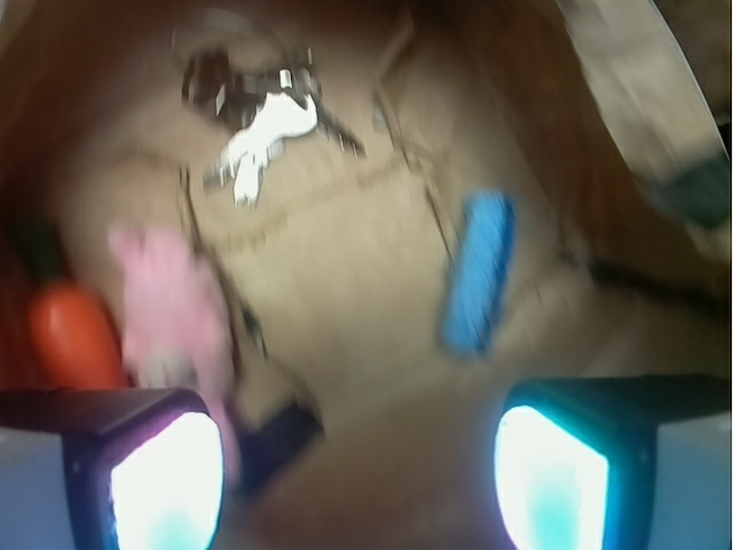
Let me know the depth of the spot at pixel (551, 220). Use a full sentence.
The spot at pixel (551, 220) is at a depth of 0.183 m.
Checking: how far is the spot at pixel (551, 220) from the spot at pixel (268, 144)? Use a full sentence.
The spot at pixel (551, 220) and the spot at pixel (268, 144) are 0.142 m apart.
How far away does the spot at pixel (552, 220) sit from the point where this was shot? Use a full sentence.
From the look of it, the spot at pixel (552, 220) is 0.183 m from the camera.
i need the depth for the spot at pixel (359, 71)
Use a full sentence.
The camera depth at the spot at pixel (359, 71) is 0.177 m.
